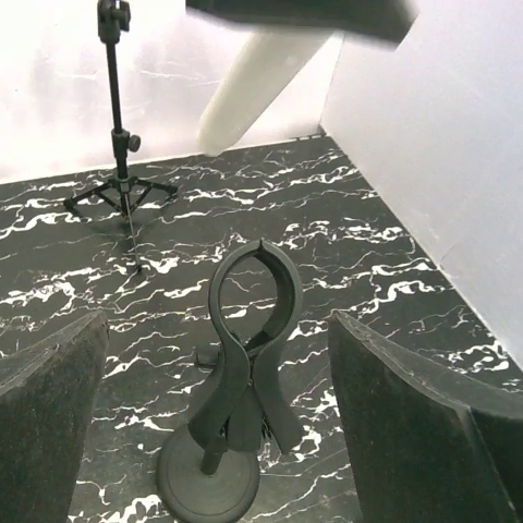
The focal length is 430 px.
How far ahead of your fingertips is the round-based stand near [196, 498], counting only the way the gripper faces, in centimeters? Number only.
2.0
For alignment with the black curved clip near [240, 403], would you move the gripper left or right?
right
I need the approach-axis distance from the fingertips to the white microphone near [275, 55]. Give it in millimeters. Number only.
142
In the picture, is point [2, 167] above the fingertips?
yes
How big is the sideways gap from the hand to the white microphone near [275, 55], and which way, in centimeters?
2.9 right
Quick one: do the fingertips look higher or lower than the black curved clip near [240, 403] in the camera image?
higher
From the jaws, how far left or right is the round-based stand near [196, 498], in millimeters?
23 left
